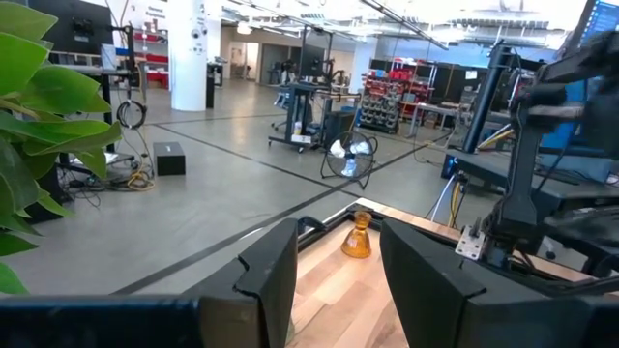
The amber holder near column 357, row 235 appears at a camera distance of 0.75 meters.
Straight-line distance, the amber holder near column 357, row 235 to the spot at column 131, row 113: 4.77 meters.
The direct distance between the spot at column 183, row 216 and the spot at column 344, row 319 works out to 2.49 meters.
The vector from the spot at column 199, row 228 to the spot at column 458, row 22 has a length of 5.64 meters.
The 3D distance between the spot at column 185, row 213 and the spot at column 185, row 275 comes to 0.88 meters.
In this image, the depth of the spot at column 131, row 113 is roughly 4.51 meters.
The depth gap between the spot at column 183, row 216 and the farther spot at column 458, row 22 is 2.84 meters.
